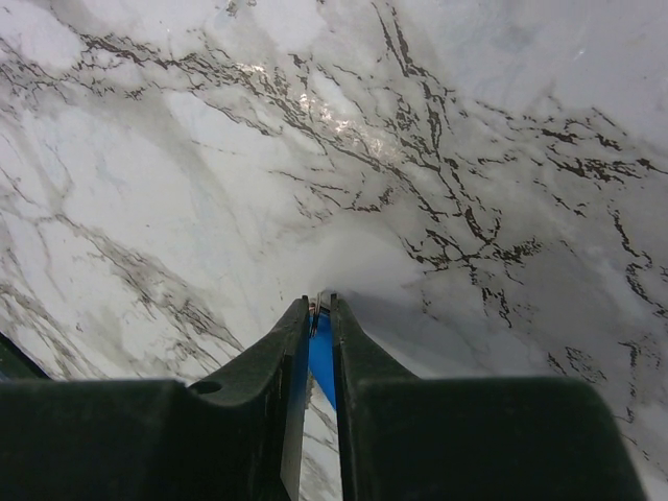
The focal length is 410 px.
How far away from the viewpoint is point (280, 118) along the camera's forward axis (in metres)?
0.133

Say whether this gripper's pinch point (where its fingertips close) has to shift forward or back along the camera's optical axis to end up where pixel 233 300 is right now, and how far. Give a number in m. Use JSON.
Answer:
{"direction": "forward", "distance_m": 0.034}

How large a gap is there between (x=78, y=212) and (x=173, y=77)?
11.2 cm

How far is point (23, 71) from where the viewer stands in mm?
188

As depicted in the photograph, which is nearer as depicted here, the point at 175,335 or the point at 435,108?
the point at 435,108

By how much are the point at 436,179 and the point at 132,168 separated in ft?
0.444

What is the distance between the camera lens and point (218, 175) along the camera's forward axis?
156 mm

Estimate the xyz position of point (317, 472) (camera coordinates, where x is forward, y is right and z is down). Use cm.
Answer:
(20.9, -1.0, 11.3)

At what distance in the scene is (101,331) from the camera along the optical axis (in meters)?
0.262

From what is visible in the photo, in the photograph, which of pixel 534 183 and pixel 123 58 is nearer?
pixel 534 183

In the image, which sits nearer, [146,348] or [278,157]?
[278,157]

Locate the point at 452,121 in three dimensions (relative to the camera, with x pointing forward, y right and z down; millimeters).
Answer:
(108, 31, -35)

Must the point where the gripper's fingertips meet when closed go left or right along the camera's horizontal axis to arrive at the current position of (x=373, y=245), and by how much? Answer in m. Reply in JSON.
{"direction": "right", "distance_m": 0.018}

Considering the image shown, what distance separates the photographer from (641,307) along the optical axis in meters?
0.105

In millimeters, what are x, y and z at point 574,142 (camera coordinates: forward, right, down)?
(97, 57, -26)

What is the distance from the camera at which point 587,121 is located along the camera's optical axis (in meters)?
0.094

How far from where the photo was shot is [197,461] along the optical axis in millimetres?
44

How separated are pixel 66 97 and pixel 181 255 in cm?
8.6

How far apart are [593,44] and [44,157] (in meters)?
0.240

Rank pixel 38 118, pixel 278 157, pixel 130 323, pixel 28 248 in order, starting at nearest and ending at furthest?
pixel 278 157, pixel 38 118, pixel 130 323, pixel 28 248

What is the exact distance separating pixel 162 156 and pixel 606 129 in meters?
0.153

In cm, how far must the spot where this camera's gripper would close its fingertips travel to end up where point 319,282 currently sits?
1.0

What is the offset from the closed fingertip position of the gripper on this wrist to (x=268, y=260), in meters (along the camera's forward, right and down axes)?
(0.013, -0.021, -0.017)

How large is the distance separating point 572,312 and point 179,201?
0.495ft

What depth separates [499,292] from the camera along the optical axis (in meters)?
0.122

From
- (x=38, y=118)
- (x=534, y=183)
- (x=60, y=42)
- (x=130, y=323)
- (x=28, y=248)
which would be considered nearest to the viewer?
(x=534, y=183)

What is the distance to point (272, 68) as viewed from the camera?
0.127 meters
